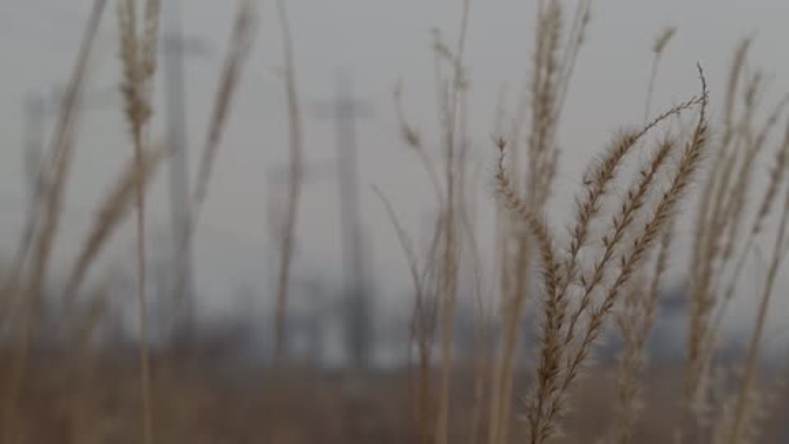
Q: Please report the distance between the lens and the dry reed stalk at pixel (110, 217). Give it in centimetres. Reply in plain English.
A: Measured from the camera, the dry reed stalk at pixel (110, 217) is 195.0 cm away.
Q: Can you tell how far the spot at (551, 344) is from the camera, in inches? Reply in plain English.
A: The spot at (551, 344) is at a depth of 51.6 in.
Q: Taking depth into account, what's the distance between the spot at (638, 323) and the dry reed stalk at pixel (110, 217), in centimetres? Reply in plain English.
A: The vector from the spot at (638, 323) to the dry reed stalk at pixel (110, 217) has a length of 66.2 cm.
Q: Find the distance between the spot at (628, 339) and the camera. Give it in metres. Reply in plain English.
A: Looking through the camera, the spot at (628, 339) is about 1.758 m away.
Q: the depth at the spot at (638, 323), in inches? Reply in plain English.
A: Measured from the camera, the spot at (638, 323) is 70.5 in away.
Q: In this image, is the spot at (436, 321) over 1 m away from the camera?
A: yes
